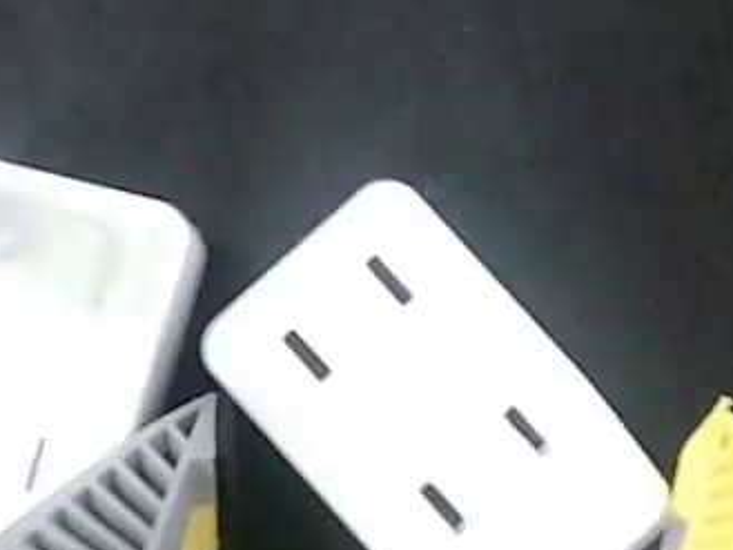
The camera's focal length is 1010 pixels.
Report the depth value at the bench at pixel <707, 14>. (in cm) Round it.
Around 13 centimeters
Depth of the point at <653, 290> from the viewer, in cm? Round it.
Around 12 centimeters
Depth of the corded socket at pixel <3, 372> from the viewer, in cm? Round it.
Around 11 centimeters
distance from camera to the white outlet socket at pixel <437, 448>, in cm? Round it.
Around 11 centimeters
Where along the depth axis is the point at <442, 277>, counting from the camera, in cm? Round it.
Around 12 centimeters
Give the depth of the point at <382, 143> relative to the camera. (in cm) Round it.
Around 12 centimeters
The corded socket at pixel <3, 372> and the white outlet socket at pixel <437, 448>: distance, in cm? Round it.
Around 5 centimeters
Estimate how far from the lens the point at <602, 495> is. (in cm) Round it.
Around 12 centimeters
